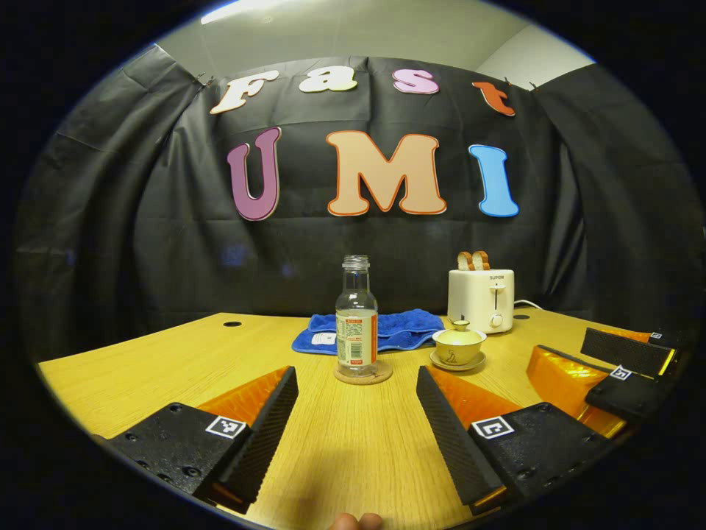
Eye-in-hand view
the spot at <269, 388> z-depth: 0.110m
depth of the matching saucer at pixel <460, 368>: 0.287m
the round cork coaster at pixel <363, 373> range from camera: 0.309m
the spot at <343, 225> camera range: 0.655m
the round cork coaster at pixel <363, 373> → the matching saucer at pixel <460, 368> length: 0.144m
straight-line distance the spot at <371, 419> to the spot at <271, 146>: 0.822m
the spot at <282, 422> depth from viewpoint: 0.095m
greater camera distance (the spot at <271, 146>, the spot at <371, 419>): the spot at <271, 146>
